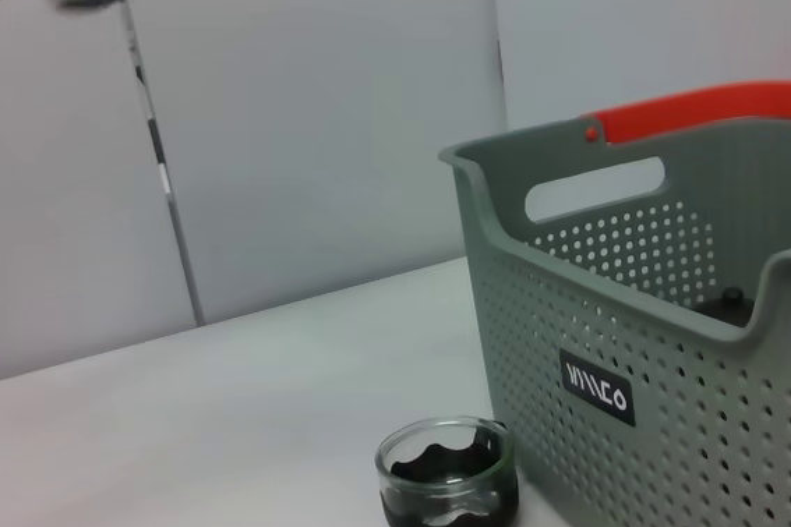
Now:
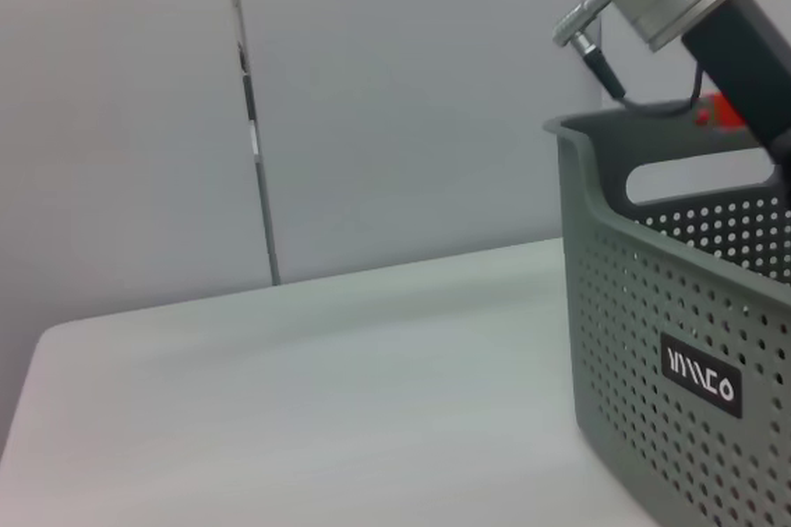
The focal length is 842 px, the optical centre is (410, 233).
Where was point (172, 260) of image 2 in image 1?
[88, 310]
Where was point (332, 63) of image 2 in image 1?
[238, 100]
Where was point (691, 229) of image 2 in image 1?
[590, 241]
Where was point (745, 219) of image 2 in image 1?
[640, 227]
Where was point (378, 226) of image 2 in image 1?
[298, 257]
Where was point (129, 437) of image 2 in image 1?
[51, 499]
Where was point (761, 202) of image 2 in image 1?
[653, 210]
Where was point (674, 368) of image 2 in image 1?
[574, 382]
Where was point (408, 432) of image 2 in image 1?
[334, 466]
